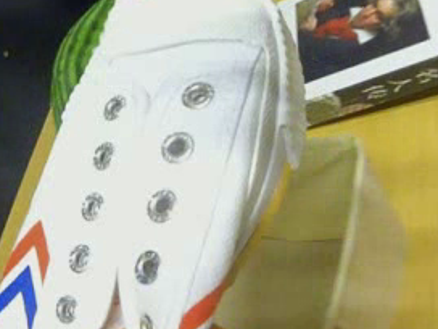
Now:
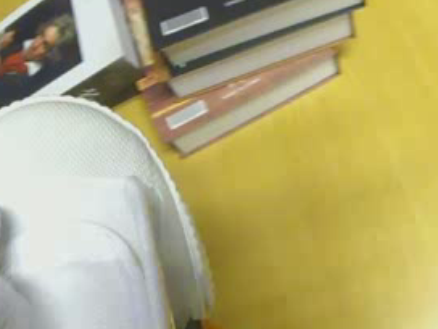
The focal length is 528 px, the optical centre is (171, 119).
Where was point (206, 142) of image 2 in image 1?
out of view
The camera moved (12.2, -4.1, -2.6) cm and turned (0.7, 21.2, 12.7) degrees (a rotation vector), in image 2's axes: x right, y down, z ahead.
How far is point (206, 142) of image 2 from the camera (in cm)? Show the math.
In image 1: out of view, so can't triangulate
Depth ≈ 47.5 cm
